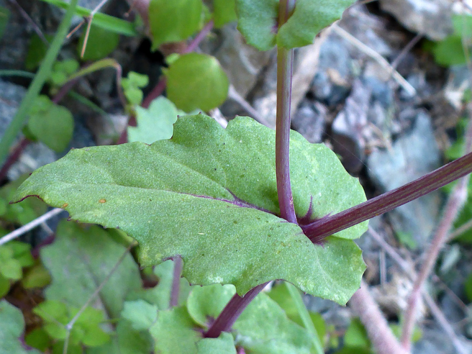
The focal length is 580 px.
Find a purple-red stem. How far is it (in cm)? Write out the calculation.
Position in the image: (164, 81)
Edges: (116, 143), (212, 19)
Size in the image = √((212 − 116)² + (143 − 19)²) = 157 px
Real size ≈ 2.9 cm
Distance from the camera = focal length × real size ÷ size in the image = 580 × 2.9 ÷ 157 = 10.7 cm
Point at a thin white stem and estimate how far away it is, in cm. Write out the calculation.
Position in the image: (376, 58)
Edges: (332, 24), (416, 92)
Size in the image = √((416 − 332)² + (92 − 24)²) = 108 px
Real size ≈ 2.5 cm
Distance from the camera = focal length × real size ÷ size in the image = 580 × 2.5 ÷ 108 = 13.4 cm
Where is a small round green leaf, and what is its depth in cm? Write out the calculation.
Position in the image: (196, 82)
Edges: (166, 75), (227, 89)
Size in the image = √((227 − 166)² + (89 − 75)²) = 63 px
Real size ≈ 1.1 cm
Distance from the camera = focal length × real size ÷ size in the image = 580 × 1.1 ÷ 63 = 10.1 cm
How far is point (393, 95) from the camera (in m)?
0.164
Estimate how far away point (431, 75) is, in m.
0.175
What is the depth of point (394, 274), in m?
0.154
